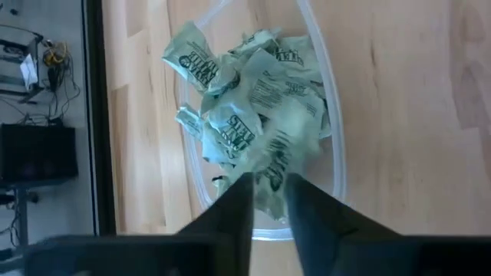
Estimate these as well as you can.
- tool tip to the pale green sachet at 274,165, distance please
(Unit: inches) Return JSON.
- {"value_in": 1.0}
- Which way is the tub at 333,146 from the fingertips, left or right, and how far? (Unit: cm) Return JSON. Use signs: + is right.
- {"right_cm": 4.4}
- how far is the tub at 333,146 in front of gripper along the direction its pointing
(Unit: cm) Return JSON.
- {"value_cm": 5.0}
